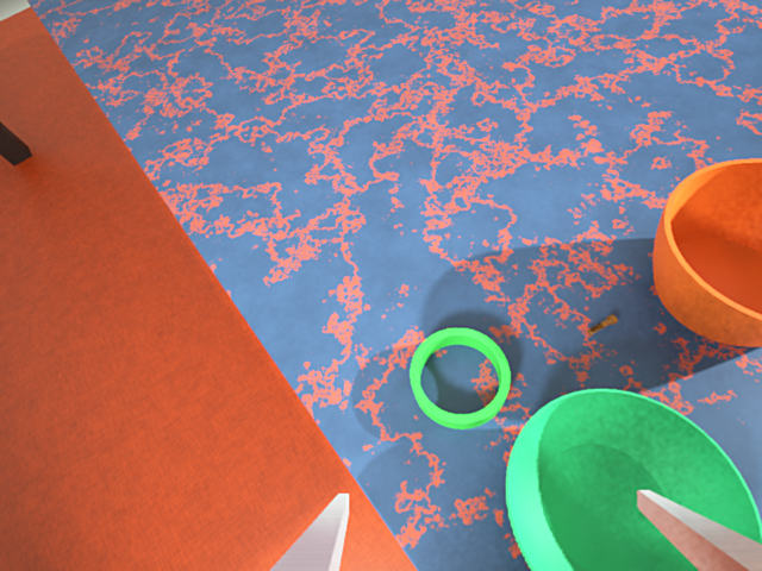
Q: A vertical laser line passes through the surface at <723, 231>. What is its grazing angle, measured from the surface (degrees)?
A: 22
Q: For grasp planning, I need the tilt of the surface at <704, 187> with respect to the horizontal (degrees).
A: 79
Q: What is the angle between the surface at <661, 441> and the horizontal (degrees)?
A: 50
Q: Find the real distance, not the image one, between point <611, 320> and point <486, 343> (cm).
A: 12.7
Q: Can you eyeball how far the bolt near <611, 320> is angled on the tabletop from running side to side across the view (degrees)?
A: 27
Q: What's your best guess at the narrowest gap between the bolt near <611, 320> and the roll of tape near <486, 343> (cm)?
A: 9.0
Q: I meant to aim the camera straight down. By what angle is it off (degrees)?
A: 31
